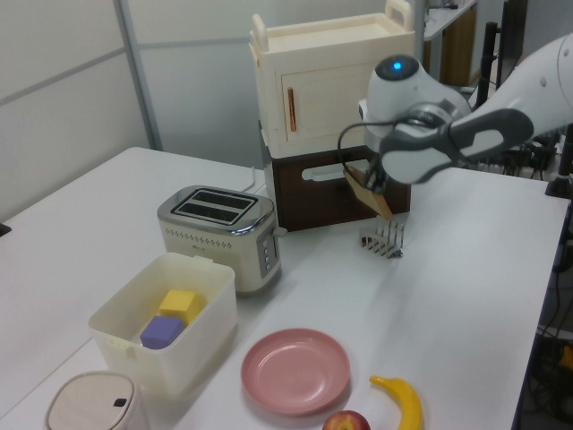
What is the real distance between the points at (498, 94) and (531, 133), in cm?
6.8
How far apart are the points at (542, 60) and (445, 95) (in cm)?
20.4
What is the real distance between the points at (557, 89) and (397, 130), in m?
0.255
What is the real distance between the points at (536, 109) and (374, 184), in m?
0.425
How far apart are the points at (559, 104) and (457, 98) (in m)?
0.219
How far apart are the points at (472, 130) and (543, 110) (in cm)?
9.1
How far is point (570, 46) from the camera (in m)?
0.656
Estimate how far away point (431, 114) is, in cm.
86.7
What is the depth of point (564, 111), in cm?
68.7
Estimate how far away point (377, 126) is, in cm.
96.6
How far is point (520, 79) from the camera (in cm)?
70.8
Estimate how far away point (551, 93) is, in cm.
68.1
